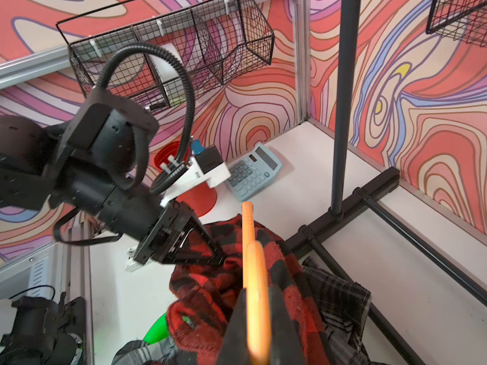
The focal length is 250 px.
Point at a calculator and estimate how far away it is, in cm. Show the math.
Pixel: (254, 170)
Edges: (231, 190), (274, 154)
Apparent size = sqrt((274 - 231)^2 + (190 - 154)^2) = 56 px
True size: about 14.7 cm
Depth = focal length * true size / apparent size = 250 * 14.7 / 56 = 65.6 cm
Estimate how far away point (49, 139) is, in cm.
26.3
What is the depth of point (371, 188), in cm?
56.5
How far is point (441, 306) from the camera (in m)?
0.413
